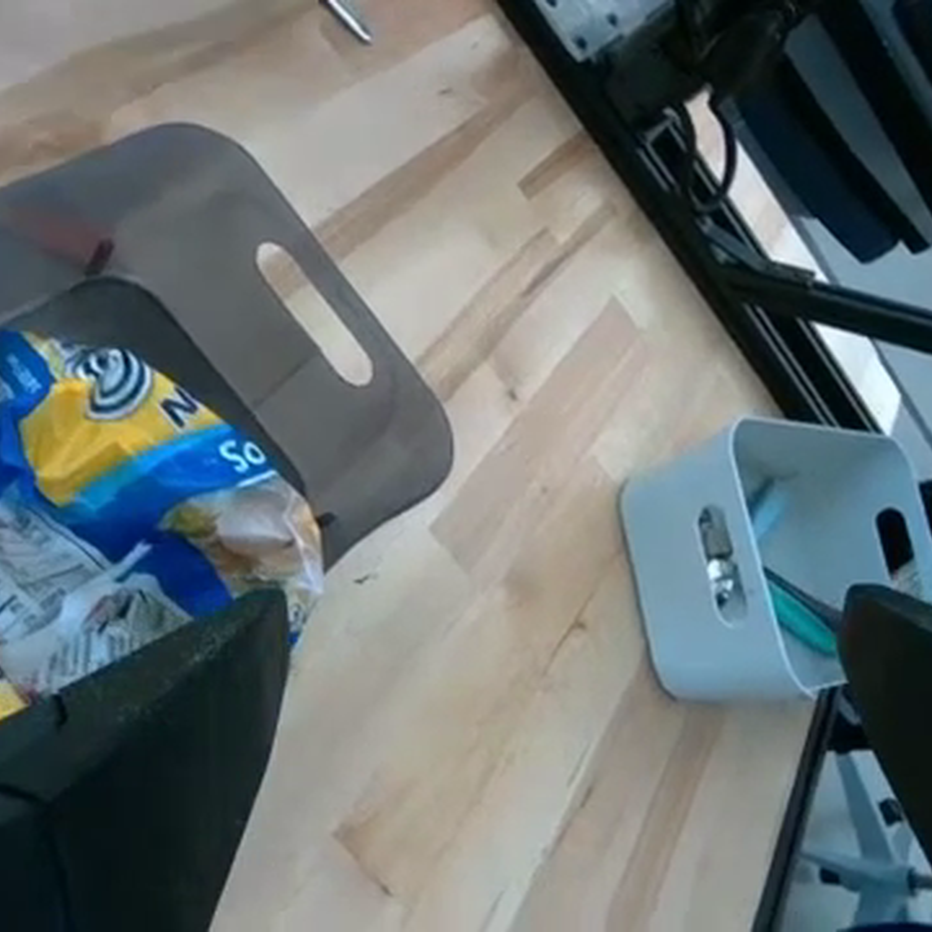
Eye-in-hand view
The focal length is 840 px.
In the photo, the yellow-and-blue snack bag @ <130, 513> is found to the left of the gripper.
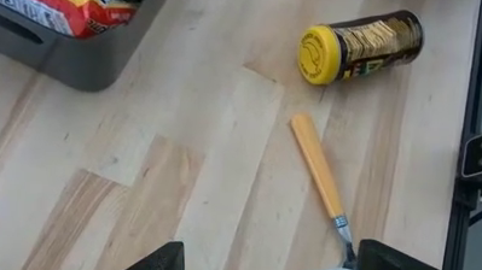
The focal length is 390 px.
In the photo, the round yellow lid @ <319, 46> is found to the right of the gripper.
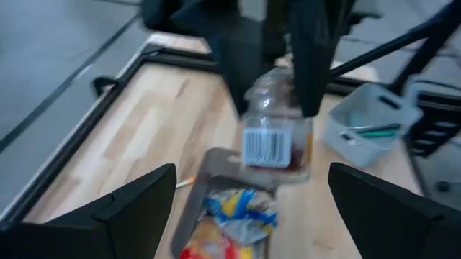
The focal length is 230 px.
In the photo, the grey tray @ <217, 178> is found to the left of the gripper.
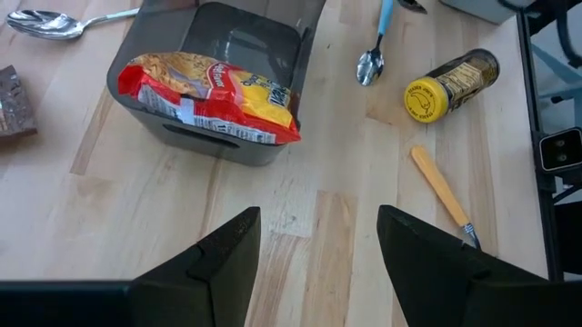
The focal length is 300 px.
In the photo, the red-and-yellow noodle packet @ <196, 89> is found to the left of the gripper.
